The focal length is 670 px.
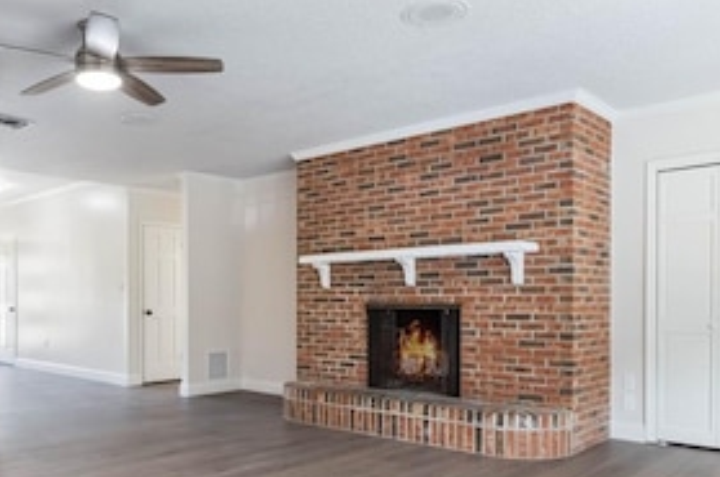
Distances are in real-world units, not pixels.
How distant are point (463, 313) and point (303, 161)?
2.30 m

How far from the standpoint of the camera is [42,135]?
577 cm

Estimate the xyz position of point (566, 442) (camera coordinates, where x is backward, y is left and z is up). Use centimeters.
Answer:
(-476, -138, -144)

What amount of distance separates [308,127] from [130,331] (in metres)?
3.85

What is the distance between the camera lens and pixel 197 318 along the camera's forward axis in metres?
7.63

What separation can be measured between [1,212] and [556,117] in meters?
8.88

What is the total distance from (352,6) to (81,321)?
6.79 m

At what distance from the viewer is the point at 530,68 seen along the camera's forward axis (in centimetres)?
462

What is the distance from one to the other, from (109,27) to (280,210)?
178 inches

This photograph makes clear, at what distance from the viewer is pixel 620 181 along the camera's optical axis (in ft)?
18.6

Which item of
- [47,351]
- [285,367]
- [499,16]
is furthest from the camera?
[47,351]

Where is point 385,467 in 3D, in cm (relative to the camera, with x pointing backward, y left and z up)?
(-430, -14, -151)

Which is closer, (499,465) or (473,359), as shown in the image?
(499,465)

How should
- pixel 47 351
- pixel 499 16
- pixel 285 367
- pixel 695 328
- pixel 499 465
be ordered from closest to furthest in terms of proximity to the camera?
1. pixel 499 16
2. pixel 499 465
3. pixel 695 328
4. pixel 285 367
5. pixel 47 351

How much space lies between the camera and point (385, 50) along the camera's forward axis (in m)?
4.19

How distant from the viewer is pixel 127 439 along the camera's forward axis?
4909 mm

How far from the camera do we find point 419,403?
516cm

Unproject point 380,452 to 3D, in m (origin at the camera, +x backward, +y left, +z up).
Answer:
(-4.76, -0.12, -1.56)

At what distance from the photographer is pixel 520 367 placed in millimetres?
5202

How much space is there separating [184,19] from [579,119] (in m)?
2.99

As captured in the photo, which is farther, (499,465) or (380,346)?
(380,346)

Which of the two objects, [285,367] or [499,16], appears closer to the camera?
[499,16]

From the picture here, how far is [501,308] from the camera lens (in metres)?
5.37
